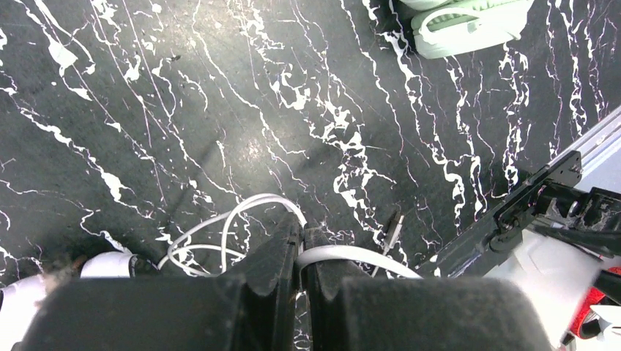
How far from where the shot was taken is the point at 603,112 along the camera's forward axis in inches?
21.36

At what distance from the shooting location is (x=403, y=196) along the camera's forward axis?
422mm

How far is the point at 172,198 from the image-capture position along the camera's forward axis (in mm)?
306

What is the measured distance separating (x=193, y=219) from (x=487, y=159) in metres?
0.414

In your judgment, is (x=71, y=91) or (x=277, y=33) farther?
(x=277, y=33)

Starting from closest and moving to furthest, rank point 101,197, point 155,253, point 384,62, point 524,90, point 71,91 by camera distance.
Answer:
point 71,91
point 101,197
point 155,253
point 384,62
point 524,90

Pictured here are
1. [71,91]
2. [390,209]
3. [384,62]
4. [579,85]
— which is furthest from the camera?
[579,85]

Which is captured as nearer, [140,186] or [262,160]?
[140,186]

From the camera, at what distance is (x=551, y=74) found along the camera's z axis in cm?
46.2

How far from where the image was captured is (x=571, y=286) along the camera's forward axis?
20.2 cm

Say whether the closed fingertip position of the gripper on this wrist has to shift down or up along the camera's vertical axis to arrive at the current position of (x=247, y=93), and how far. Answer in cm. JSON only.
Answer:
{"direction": "up", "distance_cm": 9.9}

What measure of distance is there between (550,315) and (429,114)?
0.263 meters

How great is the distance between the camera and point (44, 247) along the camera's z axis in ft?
0.906

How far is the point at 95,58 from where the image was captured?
0.248 m

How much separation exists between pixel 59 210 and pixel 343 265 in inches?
11.50

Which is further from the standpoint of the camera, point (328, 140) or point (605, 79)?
point (605, 79)

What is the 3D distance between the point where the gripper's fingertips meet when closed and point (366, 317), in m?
0.119

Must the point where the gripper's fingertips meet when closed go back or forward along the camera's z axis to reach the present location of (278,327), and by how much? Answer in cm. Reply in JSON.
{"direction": "back", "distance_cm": 9.4}

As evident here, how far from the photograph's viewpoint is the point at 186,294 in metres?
0.032

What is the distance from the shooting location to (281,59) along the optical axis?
30.5 centimetres

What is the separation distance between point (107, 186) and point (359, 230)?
0.936ft

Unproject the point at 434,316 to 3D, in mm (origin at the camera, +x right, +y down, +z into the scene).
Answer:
(13, 14, 31)

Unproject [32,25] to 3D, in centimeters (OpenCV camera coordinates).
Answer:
(-19.9, -11.2, 22.9)

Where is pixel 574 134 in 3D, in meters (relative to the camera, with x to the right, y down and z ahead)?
(0.459, -0.074, 0.532)

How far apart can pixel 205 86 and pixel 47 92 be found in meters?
0.119

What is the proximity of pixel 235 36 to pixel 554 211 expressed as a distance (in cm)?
54.2

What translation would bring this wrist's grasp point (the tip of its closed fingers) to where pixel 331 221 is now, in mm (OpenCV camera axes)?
(35, 35, 239)
